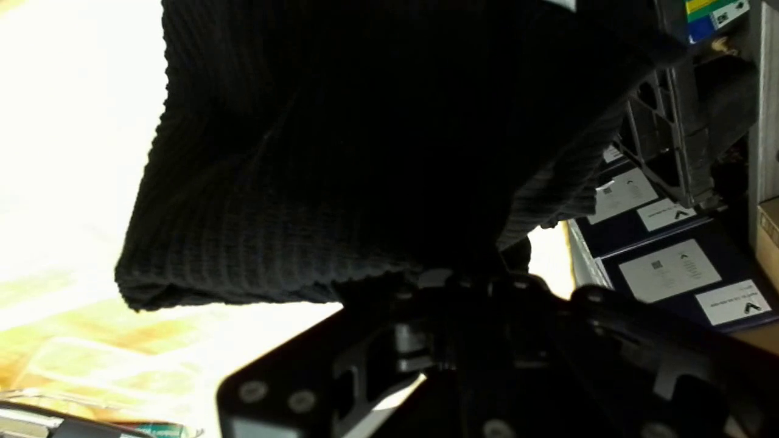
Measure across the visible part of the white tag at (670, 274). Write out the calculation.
True span ≈ 9.4 cm
Opposite edges: (662, 249), (677, 294)
Span in the image = √((677 − 662)² + (294 − 249)²) = 47 px
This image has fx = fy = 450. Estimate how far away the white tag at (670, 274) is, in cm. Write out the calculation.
Distance = focal length × true span ÷ span in the image = 450 × 9.4 ÷ 47 = 90.0 cm
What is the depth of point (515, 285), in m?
0.127
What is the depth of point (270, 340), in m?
0.468
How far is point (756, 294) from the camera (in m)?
0.796
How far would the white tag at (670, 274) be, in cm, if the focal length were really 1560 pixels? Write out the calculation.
Distance = focal length × true span ÷ span in the image = 1560 × 9.4 ÷ 47 = 312.0 cm
